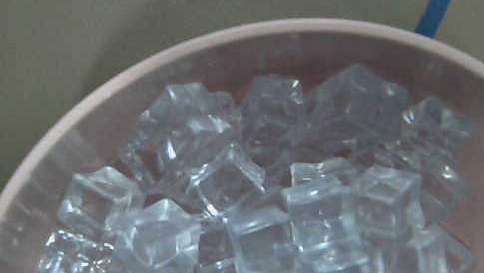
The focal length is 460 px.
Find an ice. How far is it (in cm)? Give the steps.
Position in the image: (99, 196)
Opposite edges: (84, 233), (118, 171)
Size in pixels = √((118 - 84)² + (233 - 171)²) = 71 px
Real size ≈ 2.6 cm
Distance = focal length · real size / size in pixels = 460 · 2.6 / 71 = 16.8 cm
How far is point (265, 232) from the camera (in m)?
0.17
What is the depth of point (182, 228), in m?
0.17
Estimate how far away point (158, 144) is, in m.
0.16
